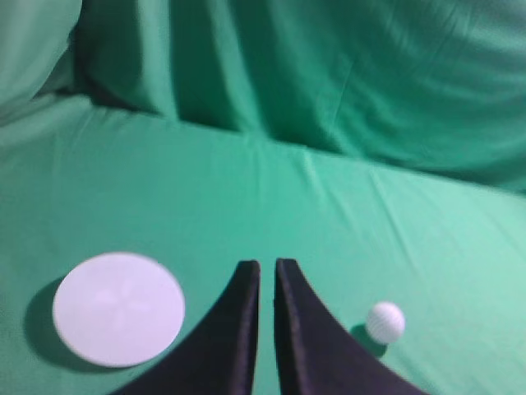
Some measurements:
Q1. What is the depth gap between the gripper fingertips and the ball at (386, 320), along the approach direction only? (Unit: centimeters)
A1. About 24 centimeters.

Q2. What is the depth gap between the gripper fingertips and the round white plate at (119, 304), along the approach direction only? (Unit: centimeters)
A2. About 22 centimeters.

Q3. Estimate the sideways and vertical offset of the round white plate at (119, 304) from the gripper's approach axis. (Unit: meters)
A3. Left by 0.14 meters, down by 0.17 meters.

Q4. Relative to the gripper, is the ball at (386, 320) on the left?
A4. No.

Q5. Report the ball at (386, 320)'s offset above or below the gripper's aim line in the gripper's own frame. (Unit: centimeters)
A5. Down by 21 centimeters.

